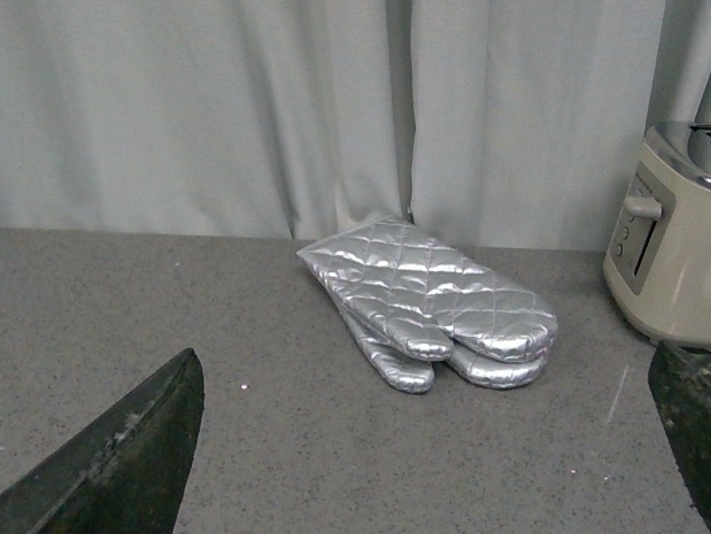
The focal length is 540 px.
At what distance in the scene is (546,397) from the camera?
47.1 cm

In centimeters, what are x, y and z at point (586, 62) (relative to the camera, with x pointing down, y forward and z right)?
(-21.3, 54.6, 24.1)

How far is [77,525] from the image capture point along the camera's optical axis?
0.064 m

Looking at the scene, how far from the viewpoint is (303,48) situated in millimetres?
585

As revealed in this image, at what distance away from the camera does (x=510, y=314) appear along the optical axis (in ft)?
1.630

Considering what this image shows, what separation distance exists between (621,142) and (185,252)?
0.527 m

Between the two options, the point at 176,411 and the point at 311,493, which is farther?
the point at 311,493

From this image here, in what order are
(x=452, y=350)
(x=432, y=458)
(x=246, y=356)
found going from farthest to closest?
(x=246, y=356) → (x=452, y=350) → (x=432, y=458)

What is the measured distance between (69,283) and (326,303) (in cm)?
29.4

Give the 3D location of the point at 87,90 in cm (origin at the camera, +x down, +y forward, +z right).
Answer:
(-20.1, 61.2, -30.5)

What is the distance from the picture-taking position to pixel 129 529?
0.075 meters

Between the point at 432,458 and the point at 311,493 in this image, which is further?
the point at 432,458

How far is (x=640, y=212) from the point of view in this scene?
1.584 ft

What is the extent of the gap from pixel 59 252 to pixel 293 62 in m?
0.369

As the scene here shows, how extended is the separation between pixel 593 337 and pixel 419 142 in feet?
0.921

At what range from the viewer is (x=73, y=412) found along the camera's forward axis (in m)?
0.453

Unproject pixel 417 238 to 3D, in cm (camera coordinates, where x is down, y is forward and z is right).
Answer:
(-3.4, 63.0, 7.4)

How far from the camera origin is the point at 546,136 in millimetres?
602

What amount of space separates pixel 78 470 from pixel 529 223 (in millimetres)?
656

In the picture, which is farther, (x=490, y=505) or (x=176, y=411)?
(x=490, y=505)

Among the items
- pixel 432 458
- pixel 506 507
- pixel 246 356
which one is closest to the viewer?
pixel 506 507

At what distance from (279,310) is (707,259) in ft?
1.342

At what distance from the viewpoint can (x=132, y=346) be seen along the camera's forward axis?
1.715 ft
